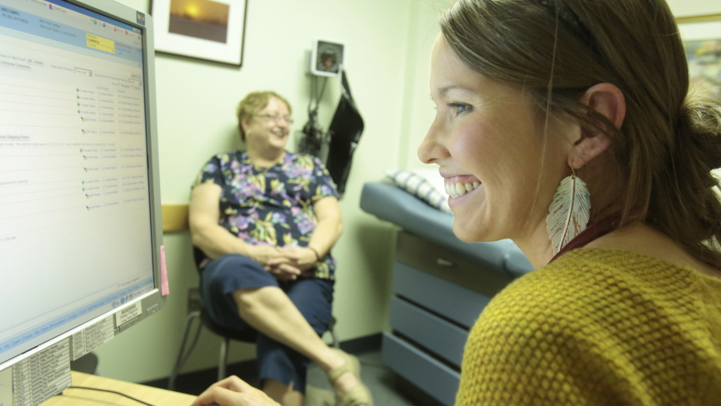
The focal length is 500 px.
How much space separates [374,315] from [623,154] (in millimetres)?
2308

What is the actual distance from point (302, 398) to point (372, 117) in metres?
1.47

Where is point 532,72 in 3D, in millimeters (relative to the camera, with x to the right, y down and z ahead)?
(209, -158, 608)

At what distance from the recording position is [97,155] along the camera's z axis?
24.1 inches

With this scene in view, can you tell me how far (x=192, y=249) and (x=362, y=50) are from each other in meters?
1.28

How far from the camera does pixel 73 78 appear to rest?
22.5 inches

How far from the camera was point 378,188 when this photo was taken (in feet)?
7.83

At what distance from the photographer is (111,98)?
24.9 inches

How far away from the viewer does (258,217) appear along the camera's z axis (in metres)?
2.07

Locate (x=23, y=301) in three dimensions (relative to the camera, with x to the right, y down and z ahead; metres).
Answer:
(-0.35, 0.10, 0.52)

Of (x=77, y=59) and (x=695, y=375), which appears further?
(x=77, y=59)

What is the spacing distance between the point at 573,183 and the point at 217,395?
533 millimetres

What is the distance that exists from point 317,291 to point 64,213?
1.48m

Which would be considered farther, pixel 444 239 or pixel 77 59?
pixel 444 239

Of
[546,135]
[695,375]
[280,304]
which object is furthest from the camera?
[280,304]

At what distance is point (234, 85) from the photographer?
2213mm

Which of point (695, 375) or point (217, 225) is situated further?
point (217, 225)

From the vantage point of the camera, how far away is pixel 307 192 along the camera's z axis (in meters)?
2.18

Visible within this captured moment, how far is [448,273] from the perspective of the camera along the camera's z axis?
2.10 metres

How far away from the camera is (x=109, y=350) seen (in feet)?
6.81

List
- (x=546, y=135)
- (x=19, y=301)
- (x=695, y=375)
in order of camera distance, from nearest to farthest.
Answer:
1. (x=695, y=375)
2. (x=19, y=301)
3. (x=546, y=135)

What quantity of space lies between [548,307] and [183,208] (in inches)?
75.7

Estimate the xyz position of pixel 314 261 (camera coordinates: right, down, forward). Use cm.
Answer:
(-18, 23, 203)
